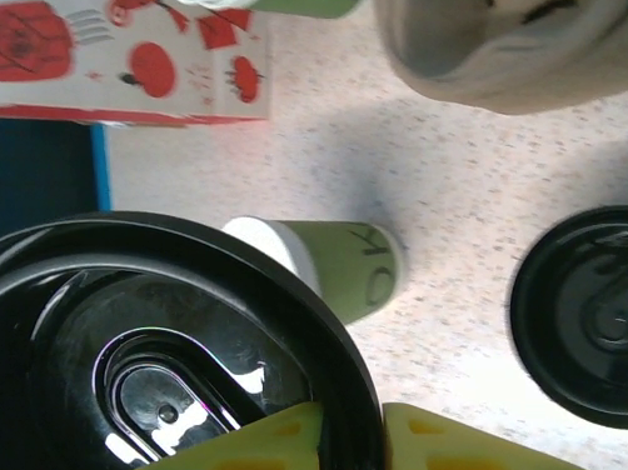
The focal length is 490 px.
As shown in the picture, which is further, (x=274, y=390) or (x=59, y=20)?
(x=59, y=20)

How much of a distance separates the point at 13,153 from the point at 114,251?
2.543 feet

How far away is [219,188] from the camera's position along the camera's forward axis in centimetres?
51.4

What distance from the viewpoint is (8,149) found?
0.728 metres

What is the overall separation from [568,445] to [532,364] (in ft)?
0.312

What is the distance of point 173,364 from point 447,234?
0.239 metres

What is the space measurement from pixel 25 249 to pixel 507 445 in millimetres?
82

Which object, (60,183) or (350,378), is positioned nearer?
(350,378)

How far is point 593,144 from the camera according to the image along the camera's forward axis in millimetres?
241

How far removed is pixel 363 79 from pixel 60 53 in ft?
0.652

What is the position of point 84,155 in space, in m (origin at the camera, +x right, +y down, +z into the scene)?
(-0.360, -0.125, 0.795)

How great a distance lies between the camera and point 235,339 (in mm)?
102

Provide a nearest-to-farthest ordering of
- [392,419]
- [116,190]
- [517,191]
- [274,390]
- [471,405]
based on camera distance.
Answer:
1. [392,419]
2. [274,390]
3. [517,191]
4. [471,405]
5. [116,190]

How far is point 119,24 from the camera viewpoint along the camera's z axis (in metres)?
0.344

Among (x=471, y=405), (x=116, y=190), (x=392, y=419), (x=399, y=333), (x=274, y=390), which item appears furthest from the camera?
(x=116, y=190)

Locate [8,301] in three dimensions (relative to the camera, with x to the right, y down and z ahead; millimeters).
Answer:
(-55, 12, 90)

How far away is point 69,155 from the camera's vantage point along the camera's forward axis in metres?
0.782

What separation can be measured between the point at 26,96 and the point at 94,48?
5.5 cm

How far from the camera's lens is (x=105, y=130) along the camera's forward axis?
2.417 ft

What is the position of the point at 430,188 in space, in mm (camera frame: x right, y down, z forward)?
(77, -31, 319)

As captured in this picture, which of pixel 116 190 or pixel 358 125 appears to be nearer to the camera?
pixel 358 125

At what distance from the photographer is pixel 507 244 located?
282 millimetres

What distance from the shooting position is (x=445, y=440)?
0.232ft
